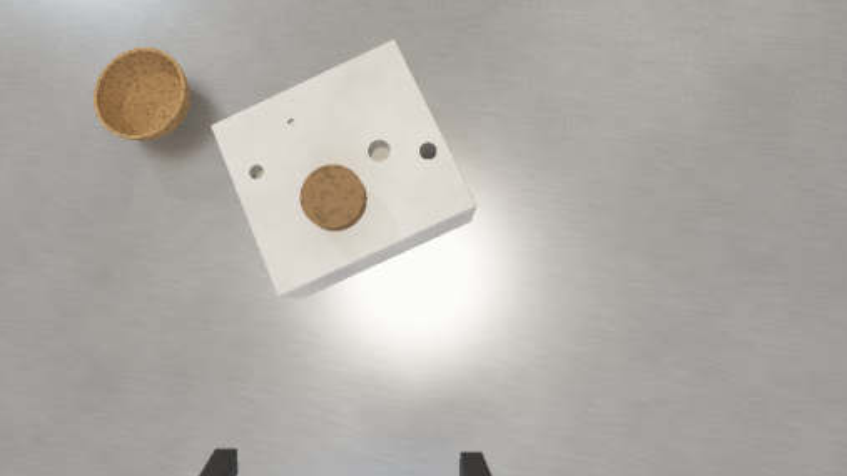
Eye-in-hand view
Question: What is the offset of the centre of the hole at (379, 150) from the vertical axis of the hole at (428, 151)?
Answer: 2.6 centimeters

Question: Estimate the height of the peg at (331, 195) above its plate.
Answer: 1.2 centimeters

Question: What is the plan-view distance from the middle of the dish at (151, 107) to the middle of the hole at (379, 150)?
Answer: 16.8 centimeters

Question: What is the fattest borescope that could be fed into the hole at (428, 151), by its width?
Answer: 1.0 centimeters

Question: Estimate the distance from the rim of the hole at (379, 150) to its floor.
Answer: 1.4 centimeters

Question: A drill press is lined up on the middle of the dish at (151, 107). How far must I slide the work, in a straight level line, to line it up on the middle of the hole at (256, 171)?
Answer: 11.1 centimeters

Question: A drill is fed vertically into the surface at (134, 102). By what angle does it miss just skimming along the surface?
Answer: 90°

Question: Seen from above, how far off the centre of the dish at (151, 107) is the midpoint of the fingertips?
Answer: 24.5 centimeters

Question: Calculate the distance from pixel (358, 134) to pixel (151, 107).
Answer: 16.3 centimeters

